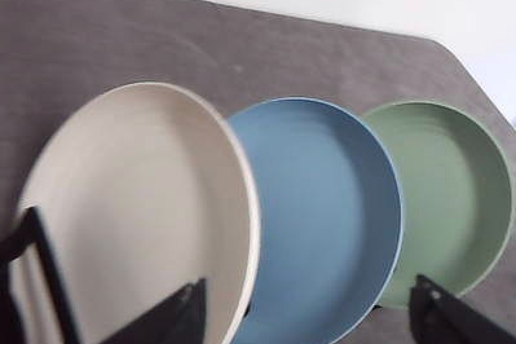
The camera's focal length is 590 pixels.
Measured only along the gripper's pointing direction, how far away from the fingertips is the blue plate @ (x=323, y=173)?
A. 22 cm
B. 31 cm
B.
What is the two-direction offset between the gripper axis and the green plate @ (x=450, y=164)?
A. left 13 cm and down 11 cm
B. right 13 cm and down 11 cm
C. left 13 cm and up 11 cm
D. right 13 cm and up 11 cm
B.
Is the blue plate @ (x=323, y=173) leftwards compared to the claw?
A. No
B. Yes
A.
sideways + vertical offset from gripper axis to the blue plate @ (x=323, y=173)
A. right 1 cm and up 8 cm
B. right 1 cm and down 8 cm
B.
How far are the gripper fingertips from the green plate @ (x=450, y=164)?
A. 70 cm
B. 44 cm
B.
